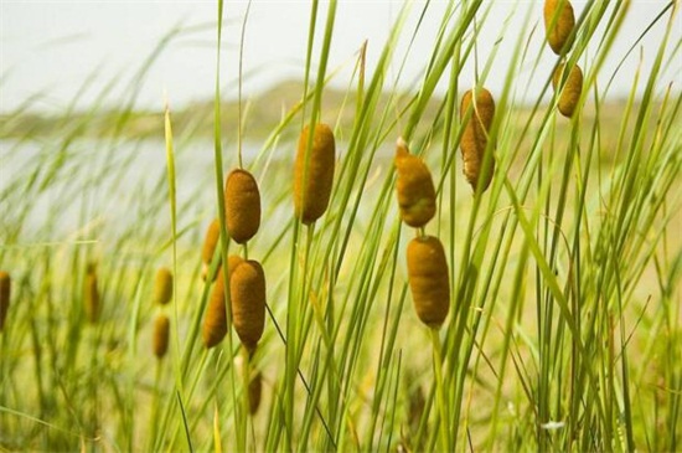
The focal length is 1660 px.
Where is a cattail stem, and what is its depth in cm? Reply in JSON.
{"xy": [246, 392], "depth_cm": 111.6}
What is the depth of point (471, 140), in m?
1.097
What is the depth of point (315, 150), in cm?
105.0
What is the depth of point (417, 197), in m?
0.949
